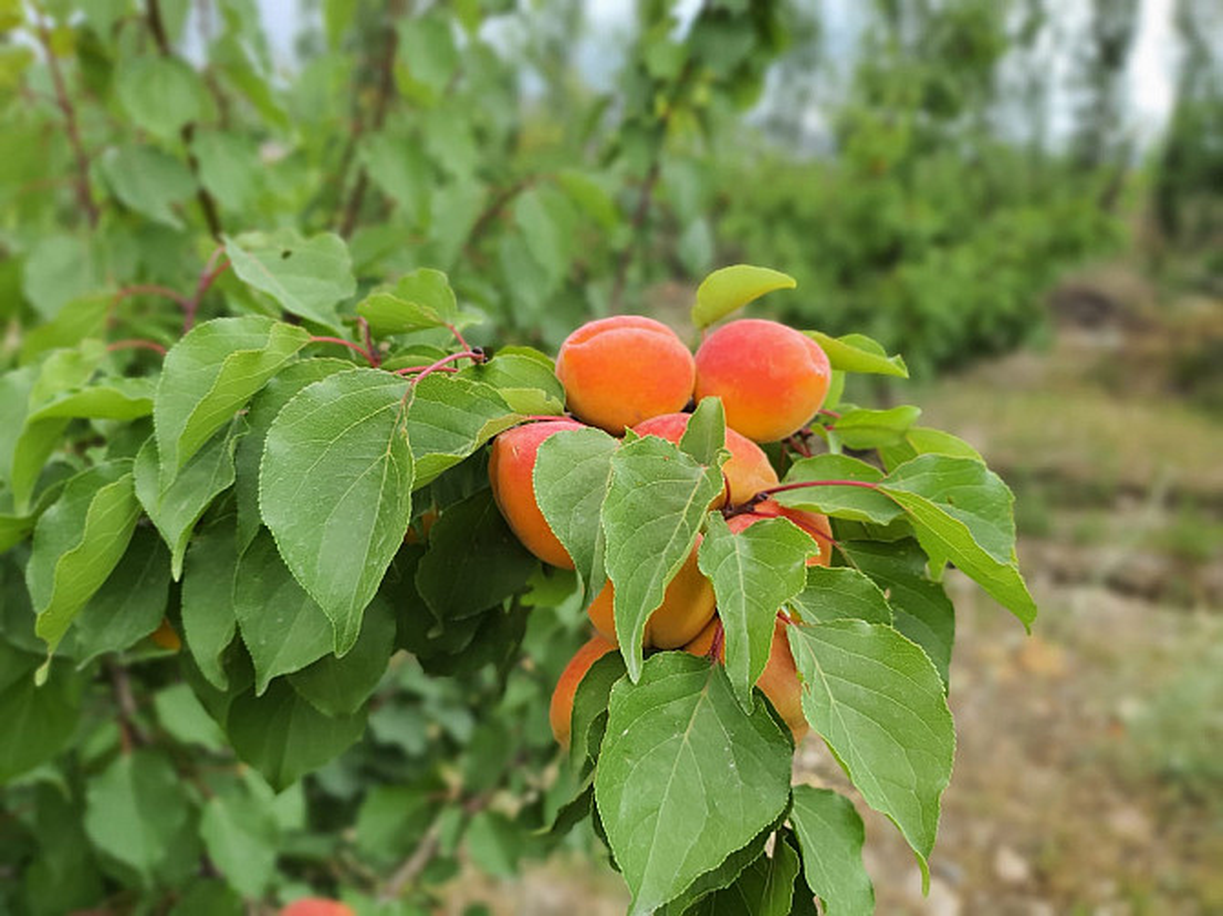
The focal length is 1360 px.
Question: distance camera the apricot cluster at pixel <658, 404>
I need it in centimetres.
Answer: 46.3 cm.

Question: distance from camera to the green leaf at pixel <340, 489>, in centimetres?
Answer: 40.4 cm.

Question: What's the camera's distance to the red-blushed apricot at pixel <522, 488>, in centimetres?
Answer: 43.0 cm.

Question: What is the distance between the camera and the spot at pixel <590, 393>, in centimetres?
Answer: 46.2 cm.

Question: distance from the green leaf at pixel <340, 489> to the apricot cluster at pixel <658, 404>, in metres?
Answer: 0.116 m.

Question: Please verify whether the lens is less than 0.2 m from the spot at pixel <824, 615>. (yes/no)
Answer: No.

